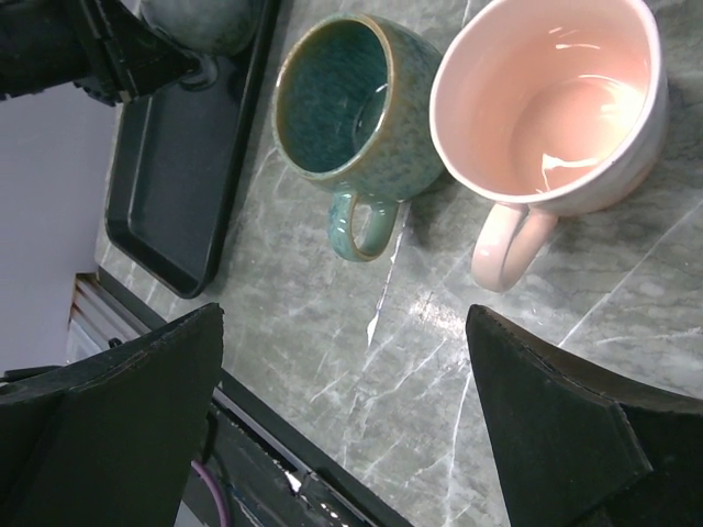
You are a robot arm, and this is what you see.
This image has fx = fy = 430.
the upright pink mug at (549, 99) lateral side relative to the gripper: right
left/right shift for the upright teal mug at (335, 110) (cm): left 1.3
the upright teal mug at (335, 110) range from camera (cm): 30.2
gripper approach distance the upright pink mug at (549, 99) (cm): 14.3
